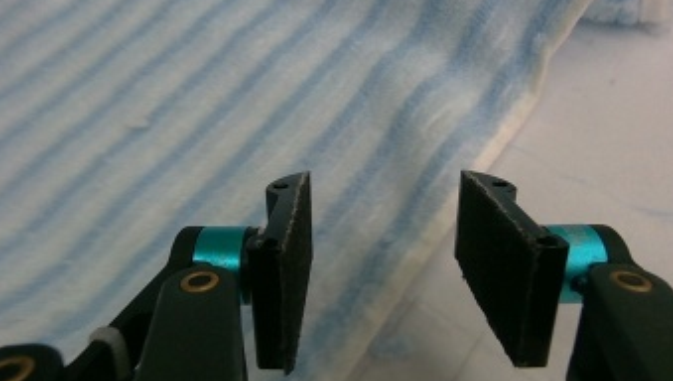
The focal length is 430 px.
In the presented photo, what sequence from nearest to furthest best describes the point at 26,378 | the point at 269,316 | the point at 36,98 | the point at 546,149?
the point at 26,378 < the point at 269,316 < the point at 546,149 < the point at 36,98

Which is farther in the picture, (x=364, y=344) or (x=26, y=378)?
(x=364, y=344)

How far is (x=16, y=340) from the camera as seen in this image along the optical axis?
0.400ft

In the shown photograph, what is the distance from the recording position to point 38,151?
0.151 metres

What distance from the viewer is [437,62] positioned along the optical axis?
156mm

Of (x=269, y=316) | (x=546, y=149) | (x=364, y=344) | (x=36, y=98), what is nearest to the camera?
(x=269, y=316)

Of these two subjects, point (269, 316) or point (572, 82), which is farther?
point (572, 82)

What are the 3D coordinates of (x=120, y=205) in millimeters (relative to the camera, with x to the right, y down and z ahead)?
(-70, 5, 140)

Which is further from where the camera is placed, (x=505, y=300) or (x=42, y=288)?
(x=42, y=288)

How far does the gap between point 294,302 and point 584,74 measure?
0.434 feet

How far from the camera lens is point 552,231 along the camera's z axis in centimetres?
7.7

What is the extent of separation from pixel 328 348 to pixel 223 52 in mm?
116

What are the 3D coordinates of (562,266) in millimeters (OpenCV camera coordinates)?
(36, 12, 68)

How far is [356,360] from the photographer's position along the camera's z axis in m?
0.114

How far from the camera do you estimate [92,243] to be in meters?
0.135

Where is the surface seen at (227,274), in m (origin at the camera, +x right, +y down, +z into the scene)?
(-0.017, 0.013, 0.069)

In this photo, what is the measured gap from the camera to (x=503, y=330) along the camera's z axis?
79mm

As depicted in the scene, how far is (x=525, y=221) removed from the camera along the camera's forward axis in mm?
75

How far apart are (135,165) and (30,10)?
10.3cm

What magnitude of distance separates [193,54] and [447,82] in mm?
97

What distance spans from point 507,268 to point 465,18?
114mm

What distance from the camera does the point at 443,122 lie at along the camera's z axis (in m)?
0.145

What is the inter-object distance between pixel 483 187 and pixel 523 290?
0.023 m
